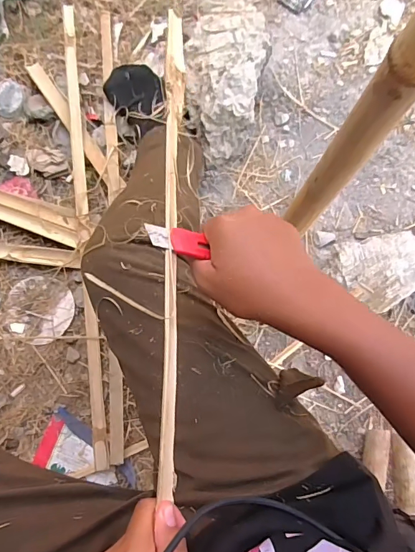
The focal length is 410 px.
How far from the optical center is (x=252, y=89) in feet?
2.620

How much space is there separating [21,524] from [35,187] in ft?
2.122

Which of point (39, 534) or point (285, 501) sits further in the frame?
point (285, 501)

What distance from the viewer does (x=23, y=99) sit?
0.848 m

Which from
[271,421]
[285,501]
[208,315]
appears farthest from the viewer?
[208,315]

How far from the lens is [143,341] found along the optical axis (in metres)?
0.408

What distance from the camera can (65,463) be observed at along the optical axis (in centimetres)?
63.0

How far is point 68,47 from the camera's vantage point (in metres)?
0.830

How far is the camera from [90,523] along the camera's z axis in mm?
310

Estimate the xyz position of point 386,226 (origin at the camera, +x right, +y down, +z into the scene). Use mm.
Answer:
(353, -86, 880)

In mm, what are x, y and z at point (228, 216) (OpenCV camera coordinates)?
(16, -43, 351)

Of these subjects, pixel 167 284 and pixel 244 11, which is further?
pixel 244 11

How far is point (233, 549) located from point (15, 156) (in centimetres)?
76.1

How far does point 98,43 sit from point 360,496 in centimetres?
93.2

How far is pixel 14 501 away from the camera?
0.918ft

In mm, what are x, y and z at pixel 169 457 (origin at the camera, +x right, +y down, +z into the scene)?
(-30, 146, 307)

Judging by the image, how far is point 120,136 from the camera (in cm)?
85.3

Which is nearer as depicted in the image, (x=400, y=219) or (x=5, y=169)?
(x=5, y=169)

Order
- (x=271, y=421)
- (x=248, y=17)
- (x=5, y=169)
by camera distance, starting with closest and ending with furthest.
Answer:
1. (x=271, y=421)
2. (x=5, y=169)
3. (x=248, y=17)

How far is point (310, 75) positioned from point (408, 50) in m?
0.656

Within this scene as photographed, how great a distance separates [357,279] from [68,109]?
0.618 m

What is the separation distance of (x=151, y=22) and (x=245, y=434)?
0.890 metres

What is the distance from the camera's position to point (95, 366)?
0.668 m
